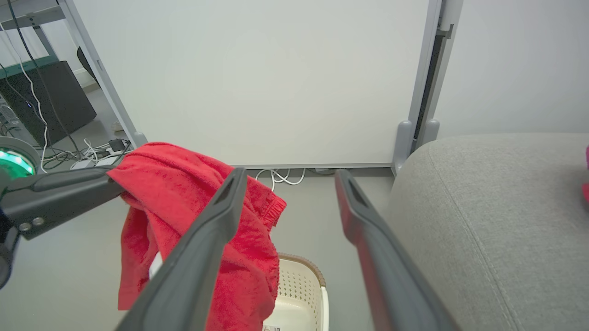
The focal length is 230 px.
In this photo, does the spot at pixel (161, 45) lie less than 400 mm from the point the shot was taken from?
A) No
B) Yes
A
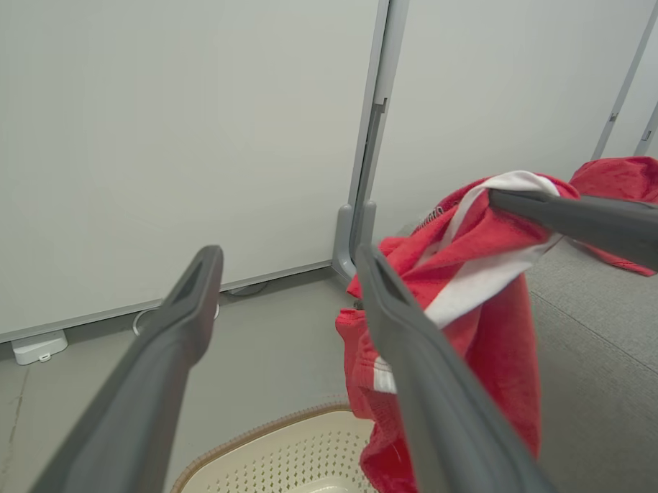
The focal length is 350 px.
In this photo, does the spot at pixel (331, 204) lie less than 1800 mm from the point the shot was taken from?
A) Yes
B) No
A
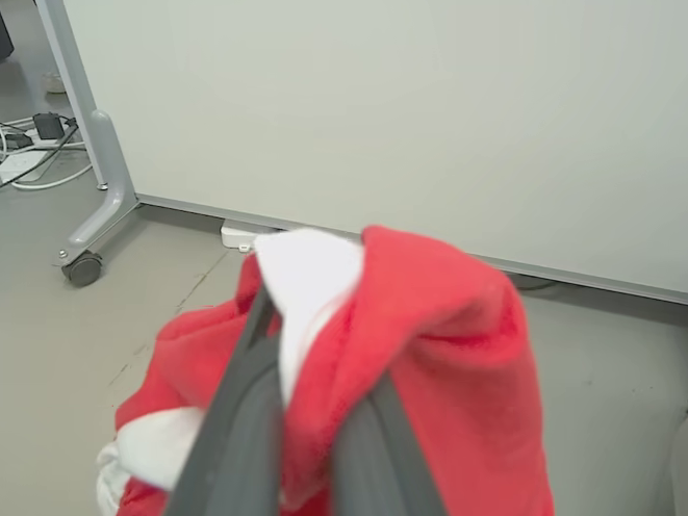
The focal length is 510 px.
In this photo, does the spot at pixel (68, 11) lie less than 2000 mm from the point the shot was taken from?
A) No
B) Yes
B
